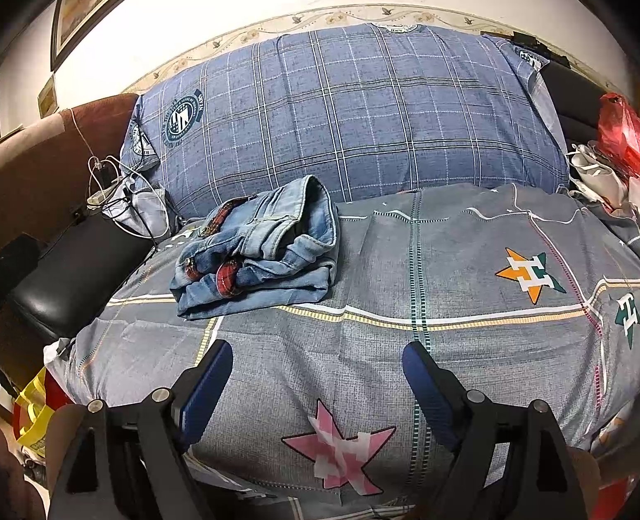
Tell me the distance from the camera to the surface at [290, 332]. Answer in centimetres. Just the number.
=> 23.6
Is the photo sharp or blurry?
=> Mostly sharp
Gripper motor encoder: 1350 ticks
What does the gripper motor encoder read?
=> The gripper motor encoder reads 1350 ticks.
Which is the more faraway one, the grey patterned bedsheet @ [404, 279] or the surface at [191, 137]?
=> surface at [191, 137]
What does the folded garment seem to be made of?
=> Blue denim
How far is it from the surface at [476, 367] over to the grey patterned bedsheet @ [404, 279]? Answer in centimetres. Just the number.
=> 12.3
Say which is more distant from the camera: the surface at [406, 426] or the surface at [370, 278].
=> surface at [370, 278]
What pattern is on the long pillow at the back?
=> It has a plaid pattern of crossing light and dark lines on blue.
